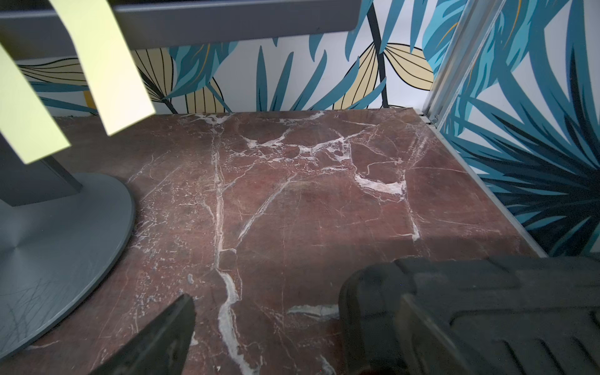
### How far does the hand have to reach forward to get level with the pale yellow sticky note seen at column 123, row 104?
Around 0.02 m to go.

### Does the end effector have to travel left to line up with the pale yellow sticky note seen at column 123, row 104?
yes

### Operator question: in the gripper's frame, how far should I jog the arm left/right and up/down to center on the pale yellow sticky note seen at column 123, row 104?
Move 0.07 m to the left and 0.08 m up.

